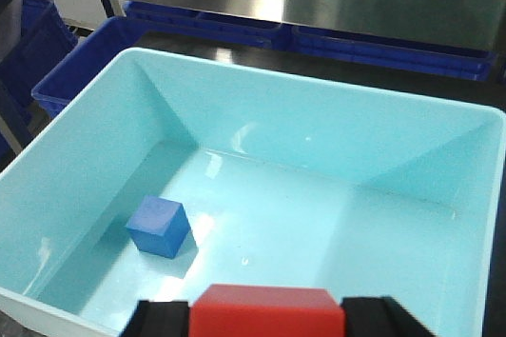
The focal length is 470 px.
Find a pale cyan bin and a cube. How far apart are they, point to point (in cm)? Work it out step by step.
Pale cyan bin: at (349, 189), depth ≈ 42.4 cm
Cube: at (159, 227), depth ≈ 36.7 cm
Difference across the image ≈ 16.1 cm
Depth difference = 42.4 - 36.7 = 5.7 cm
Total distance = sqrt(difference across the image^2 + depth difference^2) = sqrt(16.1^2 + 5.7^2) = 17.1 cm
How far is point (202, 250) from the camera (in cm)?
39.3
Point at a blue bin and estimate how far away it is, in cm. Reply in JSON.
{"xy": [118, 32], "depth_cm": 110.0}
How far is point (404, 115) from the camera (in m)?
0.354
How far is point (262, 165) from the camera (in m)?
0.451
